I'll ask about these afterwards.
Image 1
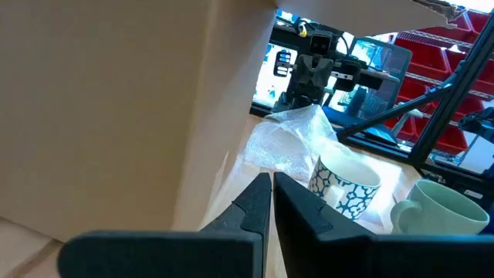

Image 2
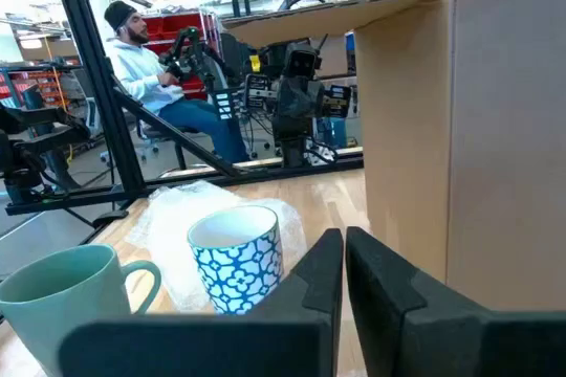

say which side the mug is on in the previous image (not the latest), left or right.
Right

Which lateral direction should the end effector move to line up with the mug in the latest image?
Left

